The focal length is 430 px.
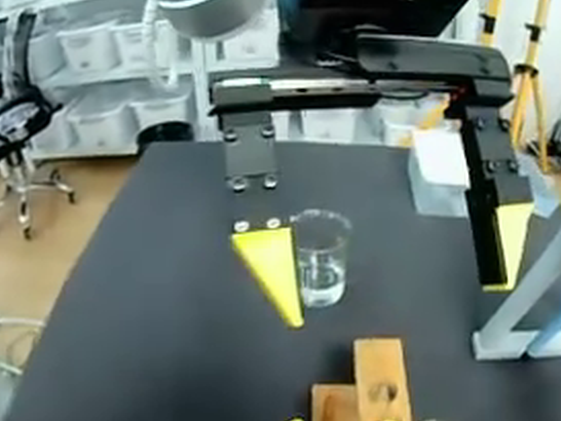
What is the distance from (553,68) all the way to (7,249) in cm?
298.1

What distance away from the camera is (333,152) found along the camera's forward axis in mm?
709

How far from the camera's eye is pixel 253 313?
1.461 feet

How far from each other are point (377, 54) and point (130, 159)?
7.533ft

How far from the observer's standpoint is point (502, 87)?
17.3cm

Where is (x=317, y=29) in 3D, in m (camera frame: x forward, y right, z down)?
(0.168, 0.013, -0.075)

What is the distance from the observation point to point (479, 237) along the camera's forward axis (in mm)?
176

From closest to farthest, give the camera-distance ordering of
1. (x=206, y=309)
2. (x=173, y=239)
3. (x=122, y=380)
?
(x=122, y=380)
(x=206, y=309)
(x=173, y=239)

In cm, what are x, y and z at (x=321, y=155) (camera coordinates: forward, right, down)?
(70.5, 6.6, -9.1)

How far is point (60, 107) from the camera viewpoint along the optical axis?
2084 millimetres

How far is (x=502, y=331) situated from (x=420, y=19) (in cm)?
31.5

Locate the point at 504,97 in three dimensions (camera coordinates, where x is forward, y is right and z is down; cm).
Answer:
(17.4, 9.9, -5.4)

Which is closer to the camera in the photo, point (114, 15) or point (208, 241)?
point (208, 241)

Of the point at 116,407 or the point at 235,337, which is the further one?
the point at 235,337

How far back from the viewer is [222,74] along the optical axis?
0.558 ft

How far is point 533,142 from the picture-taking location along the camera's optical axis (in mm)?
2217

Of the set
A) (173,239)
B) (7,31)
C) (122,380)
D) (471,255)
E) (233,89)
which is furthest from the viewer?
(7,31)

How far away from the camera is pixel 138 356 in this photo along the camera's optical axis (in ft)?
1.330

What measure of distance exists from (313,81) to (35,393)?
1.325ft

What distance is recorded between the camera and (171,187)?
645 millimetres

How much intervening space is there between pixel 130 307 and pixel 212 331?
0.106m

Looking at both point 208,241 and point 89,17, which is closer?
point 208,241

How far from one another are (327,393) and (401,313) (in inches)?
5.26
